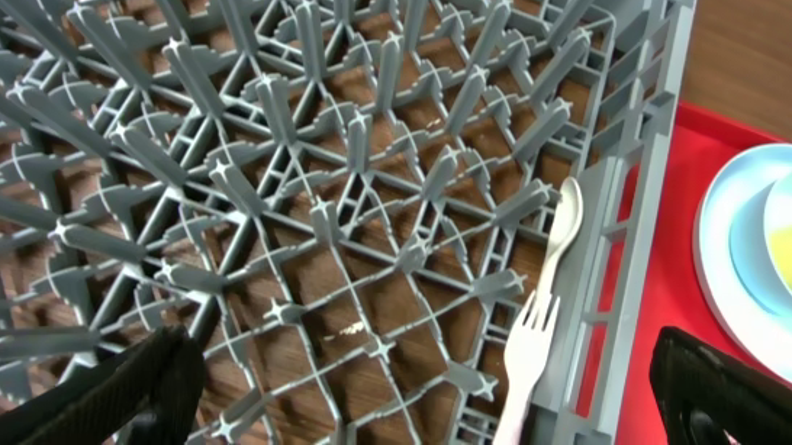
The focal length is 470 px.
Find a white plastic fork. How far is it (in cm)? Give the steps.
Position in the image: (528, 345)
Edge pixels: (505, 365), (542, 373)
Apparent size = √((542 - 505)² + (373 - 365)²) = 38 px
Real size ≈ 2.2 cm
Distance = focal length × real size / apparent size = 470 × 2.2 / 38 = 27.2 cm
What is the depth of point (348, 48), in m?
0.362
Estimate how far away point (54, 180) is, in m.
0.304
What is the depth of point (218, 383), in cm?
28.3
